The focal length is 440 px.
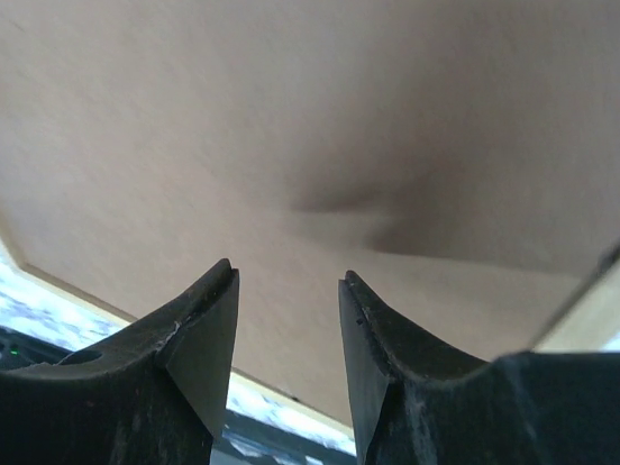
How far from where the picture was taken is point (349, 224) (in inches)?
6.76

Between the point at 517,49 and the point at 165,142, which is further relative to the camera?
the point at 165,142

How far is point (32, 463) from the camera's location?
45 mm

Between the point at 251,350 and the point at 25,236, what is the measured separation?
188 mm

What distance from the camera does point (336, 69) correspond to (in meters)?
0.130

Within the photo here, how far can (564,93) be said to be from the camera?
0.109 metres

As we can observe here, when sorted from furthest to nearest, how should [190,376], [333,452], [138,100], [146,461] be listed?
[333,452], [138,100], [190,376], [146,461]

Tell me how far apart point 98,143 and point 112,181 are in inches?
0.90

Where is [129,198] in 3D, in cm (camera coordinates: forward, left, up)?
(22.3, 9.2, 1.8)

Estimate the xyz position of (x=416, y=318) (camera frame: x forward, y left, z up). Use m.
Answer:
(0.195, -0.047, -0.038)

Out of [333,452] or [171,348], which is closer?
[171,348]

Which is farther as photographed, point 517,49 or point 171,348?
point 517,49

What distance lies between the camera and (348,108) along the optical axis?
0.137 meters

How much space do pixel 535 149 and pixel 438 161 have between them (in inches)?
1.07

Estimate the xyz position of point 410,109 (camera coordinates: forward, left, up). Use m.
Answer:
(0.129, -0.030, 0.036)

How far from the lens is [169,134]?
0.178 m

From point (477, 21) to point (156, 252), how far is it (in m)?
0.203

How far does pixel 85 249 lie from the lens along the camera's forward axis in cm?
28.8

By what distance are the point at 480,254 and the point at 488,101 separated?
2.30 inches

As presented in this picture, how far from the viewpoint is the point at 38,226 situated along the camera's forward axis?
0.294 meters

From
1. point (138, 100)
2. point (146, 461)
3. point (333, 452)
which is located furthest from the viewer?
point (333, 452)

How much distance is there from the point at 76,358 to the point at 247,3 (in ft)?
0.344

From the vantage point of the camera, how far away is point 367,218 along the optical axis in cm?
16.6
